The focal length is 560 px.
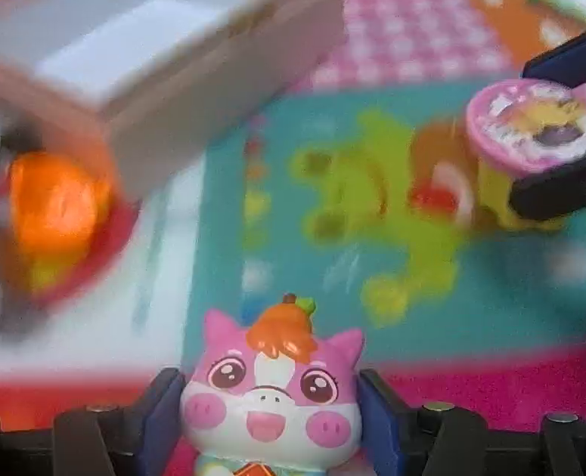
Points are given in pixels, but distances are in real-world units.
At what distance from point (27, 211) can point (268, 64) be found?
6.33 inches

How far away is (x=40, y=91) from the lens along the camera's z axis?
266 mm

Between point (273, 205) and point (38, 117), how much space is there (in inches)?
5.57

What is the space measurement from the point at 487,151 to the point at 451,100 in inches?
6.05

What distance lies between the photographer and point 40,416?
0.204 metres

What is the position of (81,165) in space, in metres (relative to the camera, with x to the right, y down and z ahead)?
(-0.112, -0.039, 0.286)

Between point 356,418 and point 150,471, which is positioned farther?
point 356,418

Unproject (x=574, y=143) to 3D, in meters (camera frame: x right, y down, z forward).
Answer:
(0.097, -0.033, 0.177)

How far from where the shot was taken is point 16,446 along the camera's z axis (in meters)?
0.087

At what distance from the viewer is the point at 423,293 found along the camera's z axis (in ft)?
0.768

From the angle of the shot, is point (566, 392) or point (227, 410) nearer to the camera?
point (227, 410)

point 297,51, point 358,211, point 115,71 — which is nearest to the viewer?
point 358,211

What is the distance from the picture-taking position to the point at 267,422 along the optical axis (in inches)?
4.85

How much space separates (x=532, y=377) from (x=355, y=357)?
3.94 inches

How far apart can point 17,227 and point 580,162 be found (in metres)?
0.242

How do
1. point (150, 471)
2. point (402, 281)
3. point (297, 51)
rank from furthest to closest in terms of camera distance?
point (297, 51) > point (402, 281) > point (150, 471)

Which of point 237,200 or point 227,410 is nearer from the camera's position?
point 227,410

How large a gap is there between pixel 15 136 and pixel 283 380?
0.267 meters

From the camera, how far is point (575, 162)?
15.7 centimetres

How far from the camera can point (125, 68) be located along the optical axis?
0.379 metres

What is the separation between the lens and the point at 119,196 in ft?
0.914

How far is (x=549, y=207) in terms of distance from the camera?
0.165m

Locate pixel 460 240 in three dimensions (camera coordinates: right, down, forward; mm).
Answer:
(77, 1, 251)
